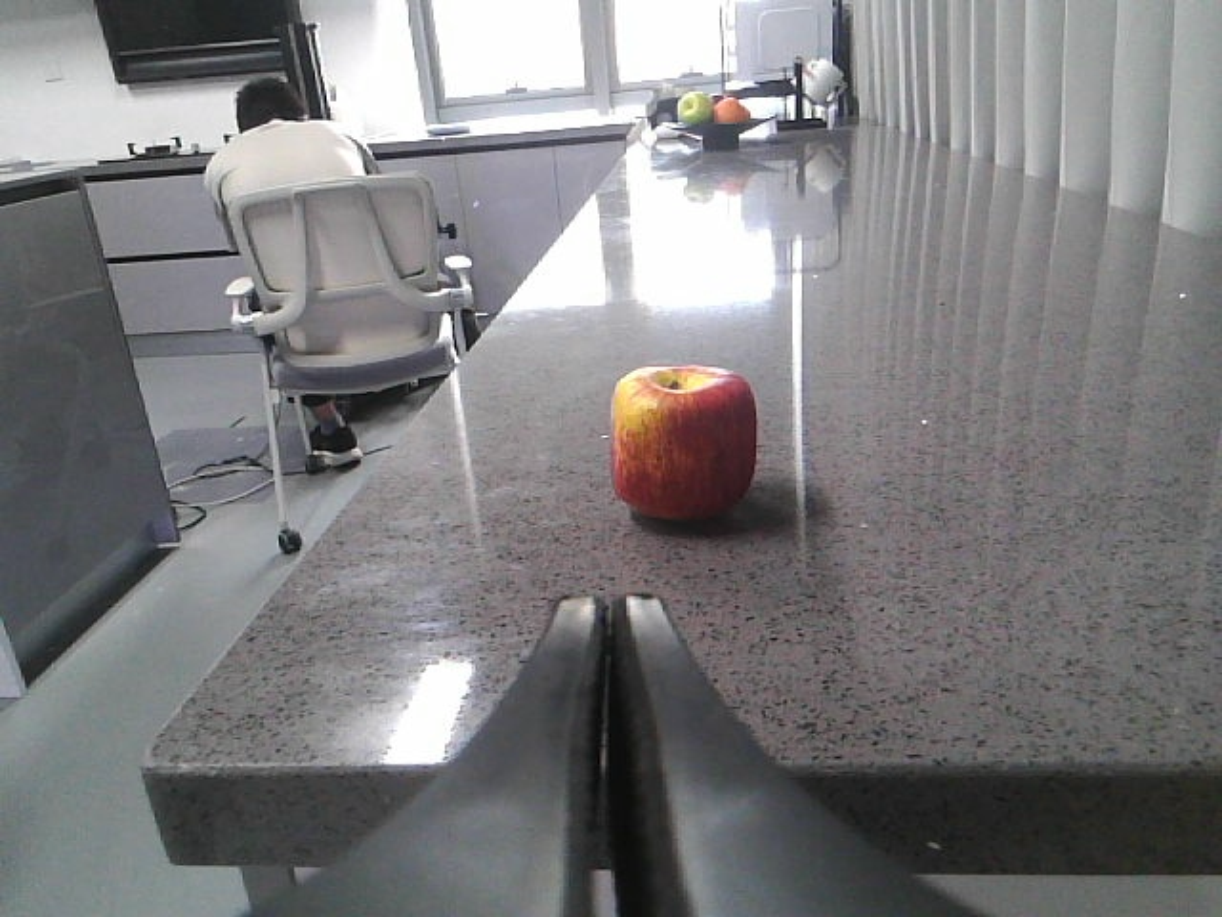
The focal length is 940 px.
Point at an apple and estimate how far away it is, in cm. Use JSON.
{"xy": [686, 442], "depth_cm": 40.0}
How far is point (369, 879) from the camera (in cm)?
6.7
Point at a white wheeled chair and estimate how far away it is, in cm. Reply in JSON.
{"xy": [344, 266], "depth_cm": 211.9}
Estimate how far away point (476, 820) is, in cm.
7.4
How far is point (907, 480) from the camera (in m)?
0.451
